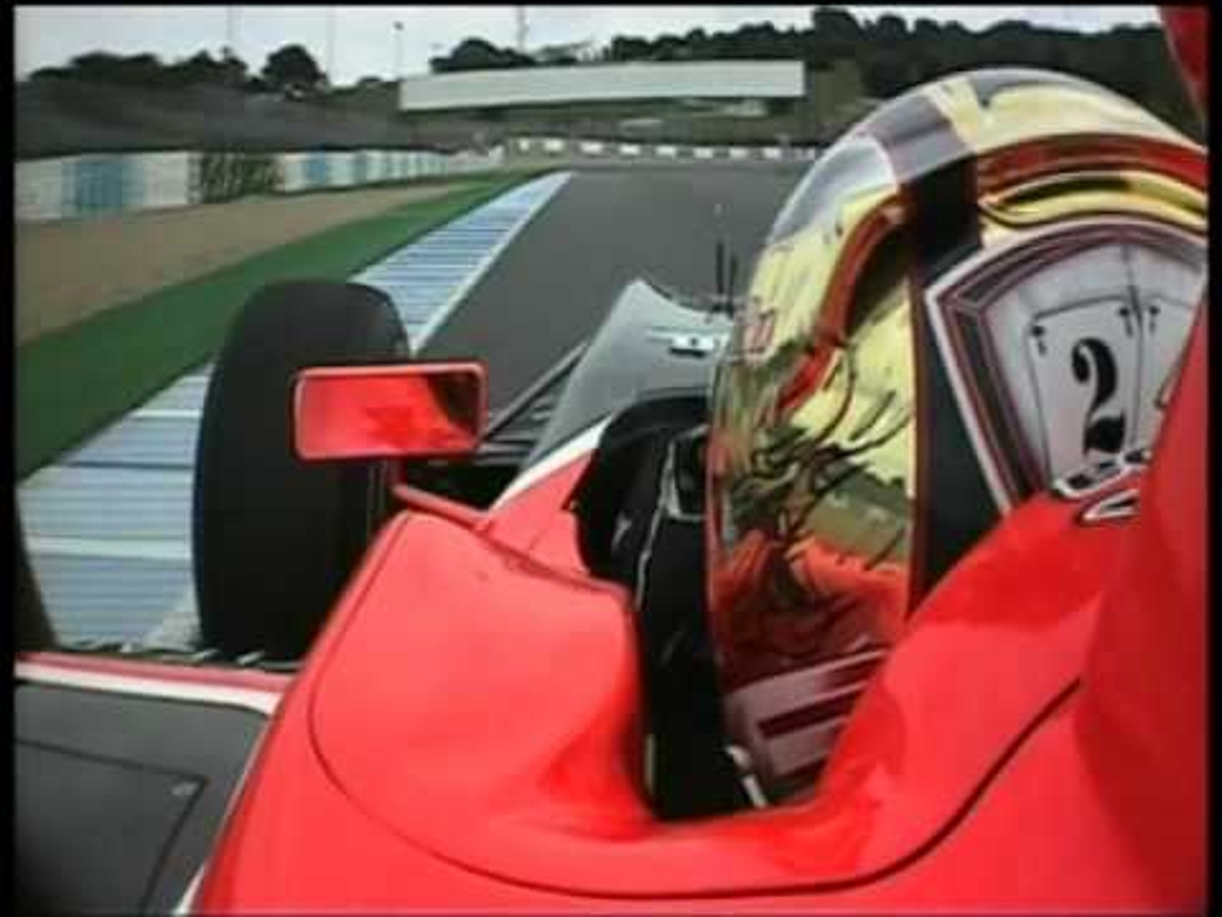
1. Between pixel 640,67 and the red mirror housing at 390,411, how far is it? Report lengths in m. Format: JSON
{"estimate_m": 0.34}
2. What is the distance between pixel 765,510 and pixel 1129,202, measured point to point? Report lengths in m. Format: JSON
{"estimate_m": 0.30}
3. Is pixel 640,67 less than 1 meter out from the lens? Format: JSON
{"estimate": false}
